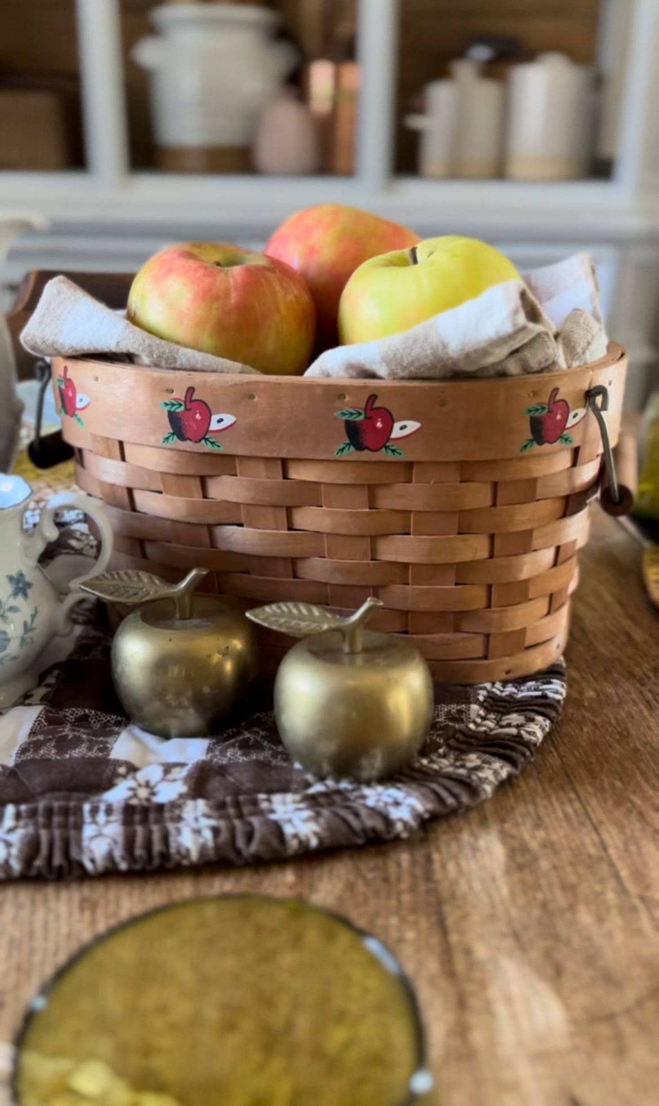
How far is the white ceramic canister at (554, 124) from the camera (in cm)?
142.1
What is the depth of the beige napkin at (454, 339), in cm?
39.5
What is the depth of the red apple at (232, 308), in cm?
45.4
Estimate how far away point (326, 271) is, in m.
0.52
